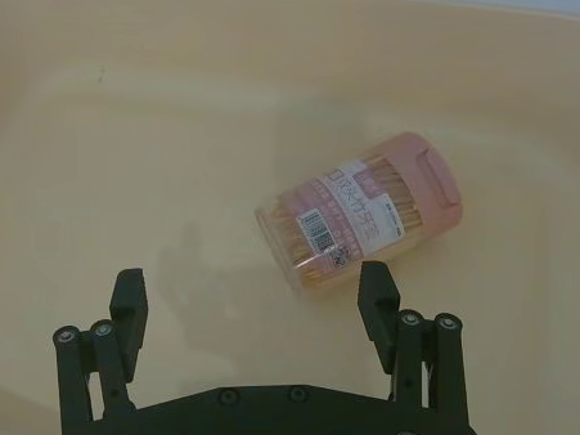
The pink-lidded jar seen at (391, 198) — how long is it? Answer: 8.5 cm, roughly.
How much is the width of the pink-lidded jar seen at (391, 198)? Answer: Around 4.6 cm, I'd say.
What depth does the camera see the pink-lidded jar seen at (391, 198) at? Answer: It's roughly 22.0 cm from the lens.
